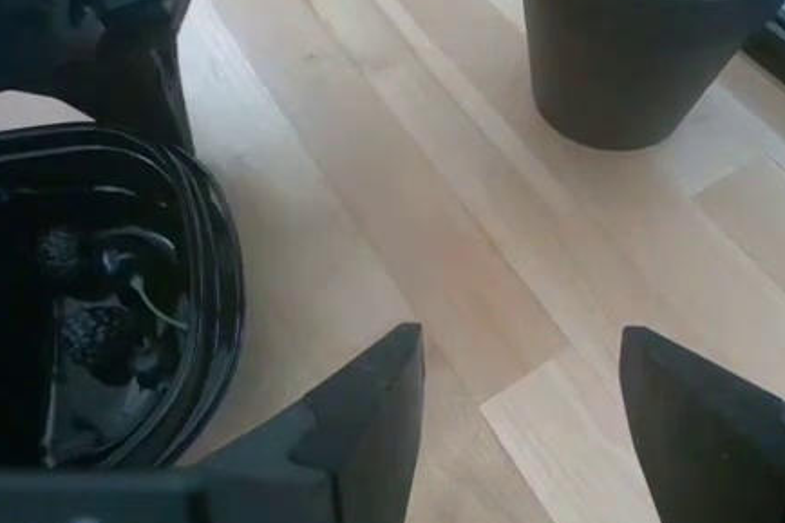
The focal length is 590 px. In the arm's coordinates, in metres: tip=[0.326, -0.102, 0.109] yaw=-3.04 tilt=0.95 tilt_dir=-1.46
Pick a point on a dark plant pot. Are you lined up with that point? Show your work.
Dark plant pot: pixel (630, 51)
Going straight down, the gripper lands at: (503, 509)
Offset right in the image ≈ 0.050 m
Offset up in the image ≈ 0.153 m
Image right, in the arm's axes = (cos(yaw), sin(yaw)) = (cos(-3.04), sin(-3.04)) = (-0.995, -0.101)
Image up, in the arm's axes = (-sin(yaw), cos(yaw)) = (0.101, -0.995)
Move = offset right × image right + offset up × image up = 0.050 × (-0.995, -0.101) + 0.153 × (0.101, -0.995) = (-0.034, -0.157) m
New position = tip + move = (0.326, -0.102) + (-0.034, -0.157) = (0.292, -0.259) m
Distance to move = √((-0.034)² + (-0.157)²) = 0.161 m
Lined up (within 0.02 m)? 0.161 ≥ 0.02, so no
